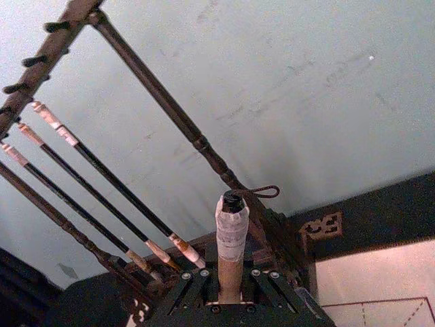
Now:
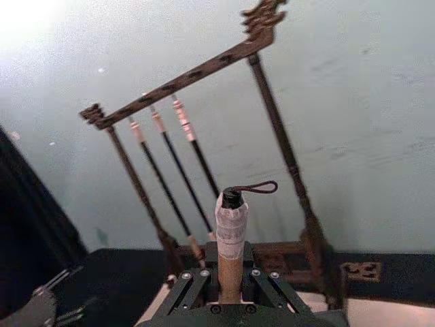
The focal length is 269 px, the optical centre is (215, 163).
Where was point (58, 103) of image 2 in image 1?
out of view
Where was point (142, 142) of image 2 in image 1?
[28, 164]
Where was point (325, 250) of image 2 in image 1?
[269, 223]
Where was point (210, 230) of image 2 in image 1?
[145, 239]
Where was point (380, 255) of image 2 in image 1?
[342, 203]
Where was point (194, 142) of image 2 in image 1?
[80, 144]
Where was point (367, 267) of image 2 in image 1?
[328, 221]
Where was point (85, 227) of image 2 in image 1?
[48, 267]
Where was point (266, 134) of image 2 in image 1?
hidden
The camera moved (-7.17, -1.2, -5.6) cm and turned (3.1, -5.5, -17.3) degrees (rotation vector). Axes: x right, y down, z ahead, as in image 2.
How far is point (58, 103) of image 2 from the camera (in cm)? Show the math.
In image 1: out of view, so can't triangulate
Depth ~ 66.5 cm
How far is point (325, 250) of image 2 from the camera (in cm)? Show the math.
In image 1: (269, 223)
Lens distortion: small
Corrected for the turn = (269, 223) rotated by (-3.1, 5.5, 17.3) degrees = (274, 258)
Shift in x = 274 - 325 = -51 px
Pixels from centre = 274 - 215 = 59 px
Depth = (focal length * move right - pixels from centre * move ahead) / shift = (269 * (-7.17) - 59 * (-5.6)) / (-51) = (-1928.73 - (-330.4)) / (-51) = -1598.33 / (-51) = 31.3 cm
